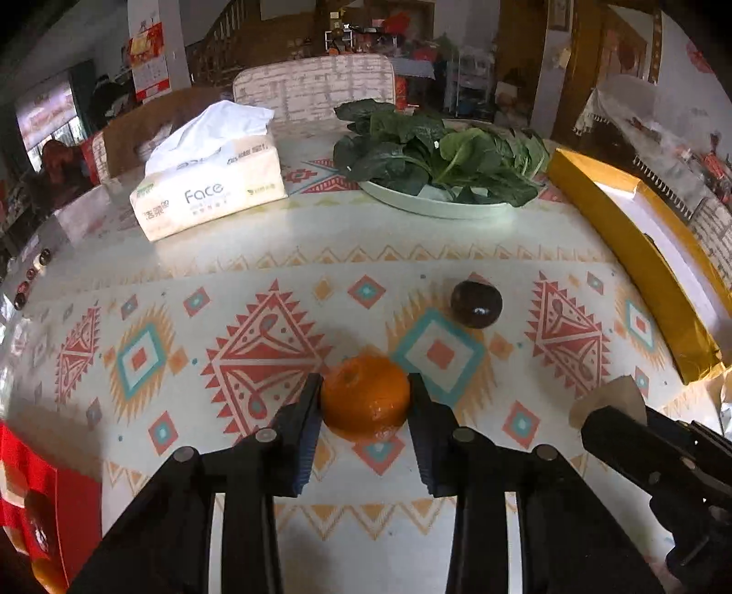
distance camera to the spot at (191,266):
18.5 cm
distance camera to the tissue pack at (208,184):
18.8 cm
camera proximity the pale plate at (438,208) vs the spot at (283,511):
the spot at (283,511)
the patterned counter at (256,241) camera depth:
19.8 cm
